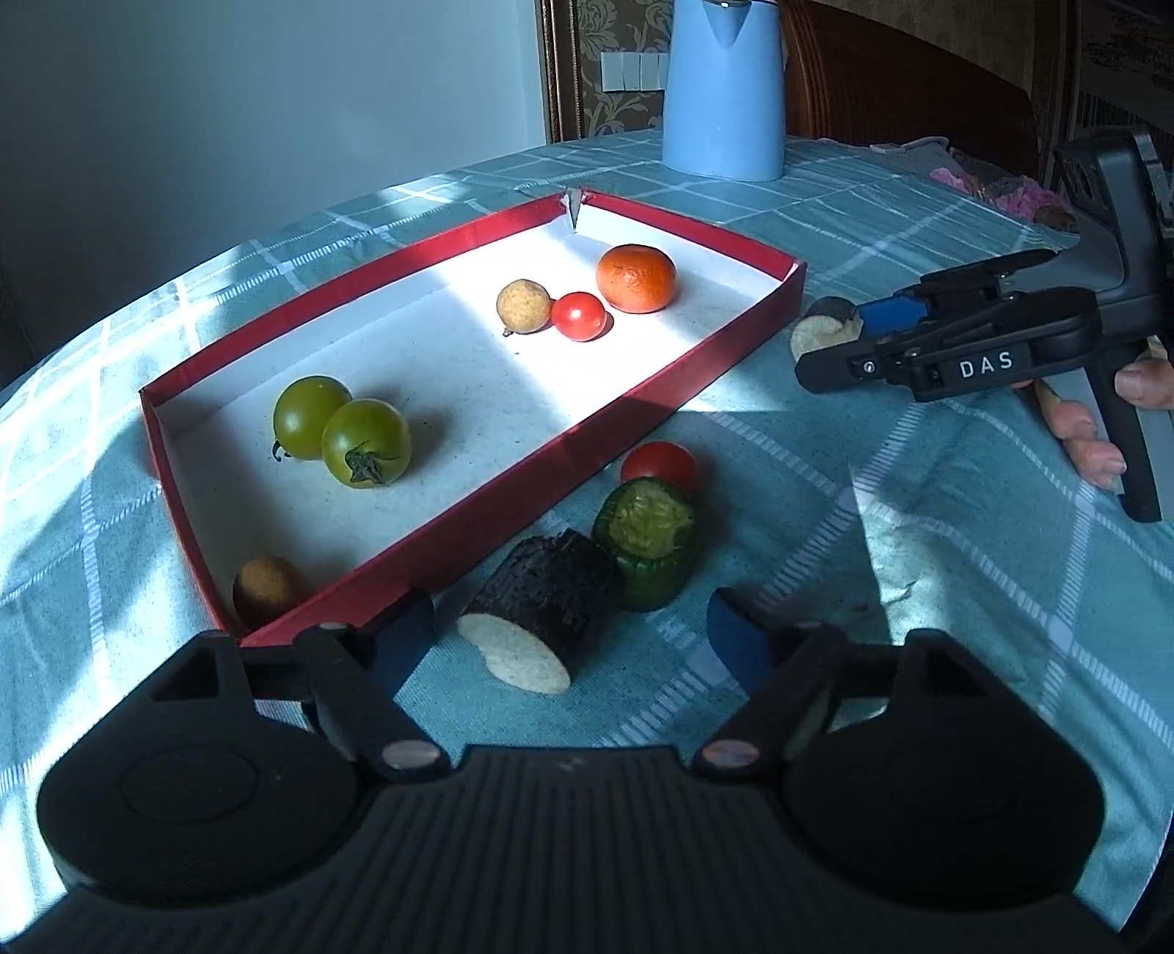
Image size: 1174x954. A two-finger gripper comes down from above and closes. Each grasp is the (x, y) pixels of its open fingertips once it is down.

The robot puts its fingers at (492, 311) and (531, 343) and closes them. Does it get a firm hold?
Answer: Yes

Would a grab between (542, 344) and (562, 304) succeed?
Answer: Yes

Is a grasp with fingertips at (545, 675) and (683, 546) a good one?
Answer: No

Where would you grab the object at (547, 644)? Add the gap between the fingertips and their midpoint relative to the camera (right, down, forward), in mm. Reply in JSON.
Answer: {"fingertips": [[443, 653], [717, 550]], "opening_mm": 89, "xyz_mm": [4, 40, 156]}

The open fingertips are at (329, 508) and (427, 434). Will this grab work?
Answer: Yes

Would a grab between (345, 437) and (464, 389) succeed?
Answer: No

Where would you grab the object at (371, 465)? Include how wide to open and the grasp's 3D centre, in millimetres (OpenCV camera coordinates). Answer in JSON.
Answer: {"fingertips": [[310, 495], [442, 442]], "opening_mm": 56, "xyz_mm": [-75, 1, 199]}

